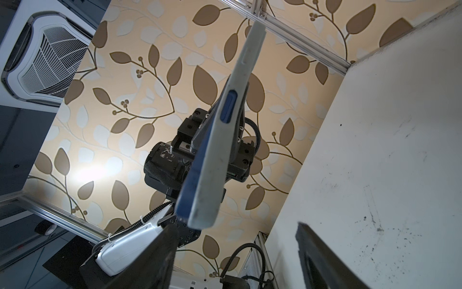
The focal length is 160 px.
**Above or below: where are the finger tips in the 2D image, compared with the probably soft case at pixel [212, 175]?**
In the 2D image, the finger tips are below the probably soft case at pixel [212, 175].

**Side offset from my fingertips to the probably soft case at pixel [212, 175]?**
Around 10 mm left.

